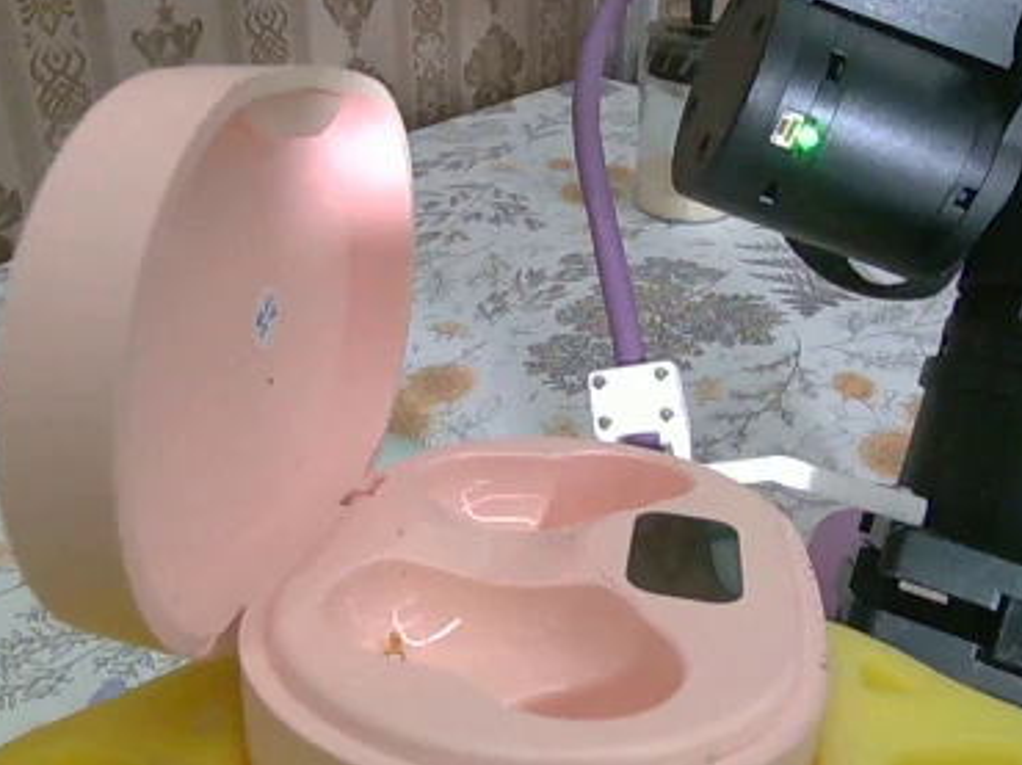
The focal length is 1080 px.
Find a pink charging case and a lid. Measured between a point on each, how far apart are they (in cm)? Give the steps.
Pink charging case: at (531, 658), depth ≈ 7.4 cm
Lid: at (205, 307), depth ≈ 7.6 cm
Gap across the image ≈ 3.3 cm
Depth gap = 7.6 − 7.4 = 0.2 cm
Total distance = √(gap across the image² + depth gap²) = √(3.3² + 0.2²) = 3.3 cm
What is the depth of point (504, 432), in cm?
46.7
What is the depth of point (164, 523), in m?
0.07
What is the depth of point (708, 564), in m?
0.08
